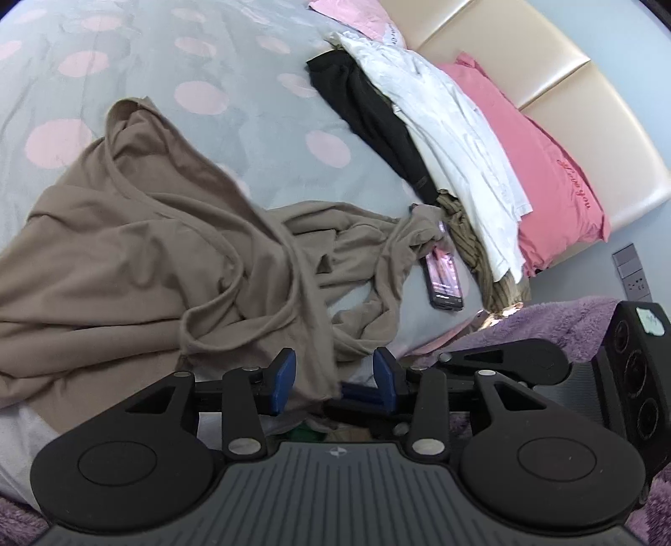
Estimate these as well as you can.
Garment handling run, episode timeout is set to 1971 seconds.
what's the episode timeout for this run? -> 1971 seconds
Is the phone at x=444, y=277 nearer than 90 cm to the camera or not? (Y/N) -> Y
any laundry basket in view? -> no
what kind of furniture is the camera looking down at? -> a bed
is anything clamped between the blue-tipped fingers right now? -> no, nothing gripped
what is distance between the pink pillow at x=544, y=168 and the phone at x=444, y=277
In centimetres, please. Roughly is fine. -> 50 cm
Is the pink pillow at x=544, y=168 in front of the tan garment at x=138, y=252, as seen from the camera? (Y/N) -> N
